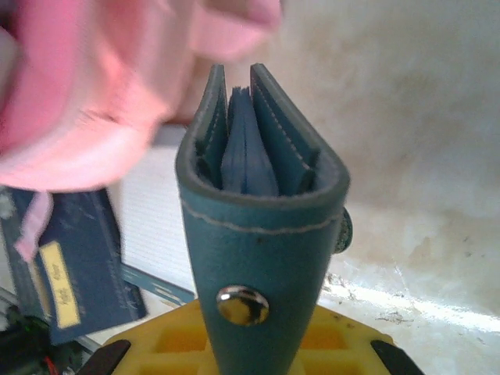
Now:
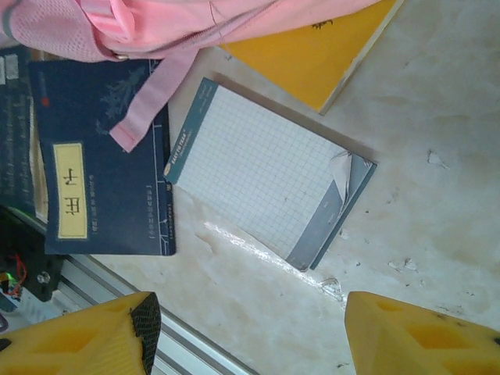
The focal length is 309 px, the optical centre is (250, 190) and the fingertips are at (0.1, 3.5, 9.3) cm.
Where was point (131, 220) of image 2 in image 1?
[105, 296]
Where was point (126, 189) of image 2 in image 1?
[95, 270]
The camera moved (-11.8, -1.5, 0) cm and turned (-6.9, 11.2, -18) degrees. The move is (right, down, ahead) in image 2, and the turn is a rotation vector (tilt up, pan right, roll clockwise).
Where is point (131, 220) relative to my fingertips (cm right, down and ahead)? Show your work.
In image 1: (105, 296)
Lens distortion: small
With the camera's turn undone = (105, 296) rotated by (6.9, -11.2, 18) degrees = (5, 203)
Disparity in x = 5 - 131 = -126 px
Pixels from centre = 5 - 250 = -245 px
Depth = (focal length * move right - pixels from centre * move ahead) / disparity = (309 * (-11.8) - (-245) * 0) / (-126) = (-3646.2 - 0) / (-126) = -3646.2 / (-126) = 28.9 cm
Right of the camera = (x - centre x) * depth / focal length = (131 - 250) * 28.9 / 309 = -11.1 cm
Down from the camera = (y - centre y) * depth / focal length = (220 - 190) * 28.9 / 309 = 2.8 cm
Offset = (right, down, depth) - fingertips = (-11.1, 2.8, 28.9) - (0.1, 3.5, 9.3) = (-11.2, -0.7, 19.6) cm
Between the fingers? no
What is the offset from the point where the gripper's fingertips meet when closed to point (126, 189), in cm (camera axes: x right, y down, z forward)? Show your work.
In image 1: (95, 270)
Lens distortion: small
With the camera's turn undone = (95, 270) rotated by (6.9, -11.2, 18) degrees = (0, 172)
Disparity in x = 0 - 126 = -126 px
Pixels from centre = 0 - 250 = -250 px
Depth = (focal length * move right - pixels from centre * move ahead) / disparity = (309 * (-11.8) - (-250) * 0) / (-126) = (-3646.2 - 0) / (-126) = -3646.2 / (-126) = 28.9 cm
Right of the camera = (x - centre x) * depth / focal length = (126 - 250) * 28.9 / 309 = -11.6 cm
Down from the camera = (y - centre y) * depth / focal length = (189 - 190) * 28.9 / 309 = -0.1 cm
Offset = (right, down, depth) - fingertips = (-11.6, -0.1, 28.9) - (0.1, 3.5, 9.3) = (-11.7, -3.6, 19.6) cm
Between the fingers? no
